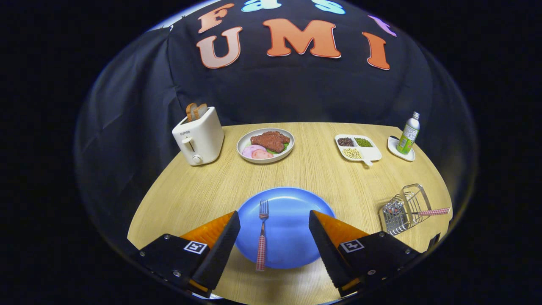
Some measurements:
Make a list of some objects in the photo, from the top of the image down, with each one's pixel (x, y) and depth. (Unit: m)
- bread slice: [191, 108]; 0.406 m
- bread slice: [199, 112]; 0.392 m
- white divided plate: [244, 141]; 0.511 m
- white toaster: [200, 141]; 0.381 m
- brown fried meat: [273, 141]; 0.467 m
- white divided plate: [372, 153]; 0.373 m
- fork with checkered handle: [264, 210]; 0.276 m
- blue plate: [290, 243]; 0.210 m

